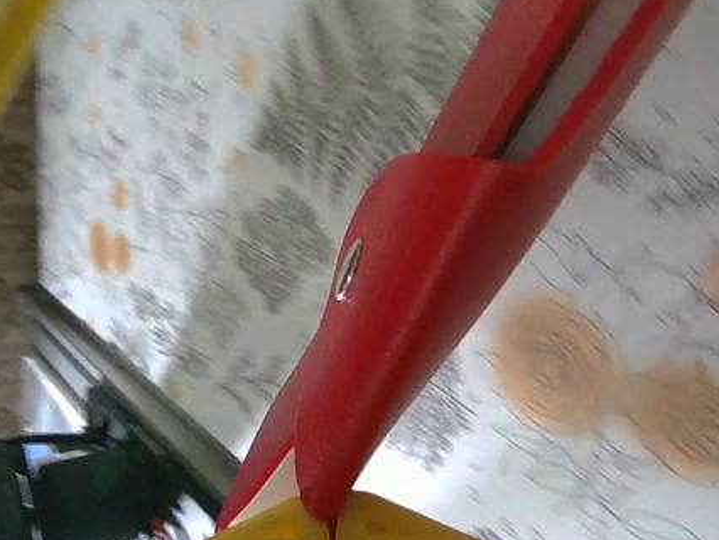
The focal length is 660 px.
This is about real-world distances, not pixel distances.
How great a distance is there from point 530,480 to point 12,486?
0.941 feet

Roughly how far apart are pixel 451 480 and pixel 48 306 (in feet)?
1.519

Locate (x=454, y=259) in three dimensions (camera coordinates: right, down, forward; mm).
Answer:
(10, -1, 70)

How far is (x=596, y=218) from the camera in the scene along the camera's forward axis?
0.182 metres

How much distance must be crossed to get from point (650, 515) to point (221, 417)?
0.228 meters

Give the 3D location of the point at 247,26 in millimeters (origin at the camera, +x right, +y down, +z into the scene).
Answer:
(-52, -112, 299)

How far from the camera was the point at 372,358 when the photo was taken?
7.6cm

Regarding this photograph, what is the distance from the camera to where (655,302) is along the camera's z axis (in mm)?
172

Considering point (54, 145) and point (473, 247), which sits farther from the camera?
point (54, 145)

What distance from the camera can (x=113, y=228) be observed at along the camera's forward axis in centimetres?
43.8

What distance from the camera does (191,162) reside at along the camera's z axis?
1.147 feet

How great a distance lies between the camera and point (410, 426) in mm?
242

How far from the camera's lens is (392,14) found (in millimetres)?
232

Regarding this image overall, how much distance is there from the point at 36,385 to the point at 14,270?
0.118 metres

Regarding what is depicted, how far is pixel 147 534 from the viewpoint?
1.330 ft

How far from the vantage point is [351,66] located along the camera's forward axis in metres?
0.249

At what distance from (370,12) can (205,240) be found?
0.515 feet

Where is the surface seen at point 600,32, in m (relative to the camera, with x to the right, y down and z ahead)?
(0.026, -0.026, 0.073)

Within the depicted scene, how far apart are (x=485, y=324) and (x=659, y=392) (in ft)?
0.185

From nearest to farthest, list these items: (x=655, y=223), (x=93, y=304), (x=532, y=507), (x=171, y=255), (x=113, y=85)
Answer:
1. (x=655, y=223)
2. (x=532, y=507)
3. (x=171, y=255)
4. (x=113, y=85)
5. (x=93, y=304)

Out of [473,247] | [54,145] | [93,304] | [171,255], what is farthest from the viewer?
[54,145]
